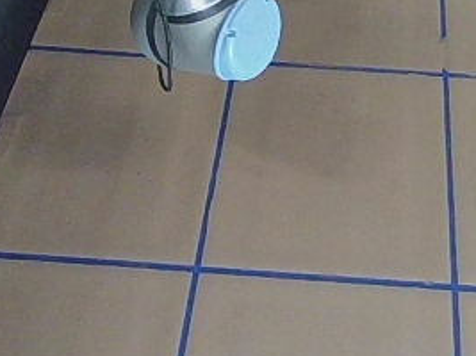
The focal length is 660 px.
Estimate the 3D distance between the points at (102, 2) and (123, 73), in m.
0.194
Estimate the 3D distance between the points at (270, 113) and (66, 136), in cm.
36.1
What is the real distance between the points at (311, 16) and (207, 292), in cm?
57.8
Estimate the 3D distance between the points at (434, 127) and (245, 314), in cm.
45.7
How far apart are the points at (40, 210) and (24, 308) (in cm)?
16.0
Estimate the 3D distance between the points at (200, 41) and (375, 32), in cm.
56.4
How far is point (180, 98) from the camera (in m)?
1.212
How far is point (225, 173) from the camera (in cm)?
112.2
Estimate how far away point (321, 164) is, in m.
1.130
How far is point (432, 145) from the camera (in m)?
1.157
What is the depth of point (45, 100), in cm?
120.5
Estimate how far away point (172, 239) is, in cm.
105.7
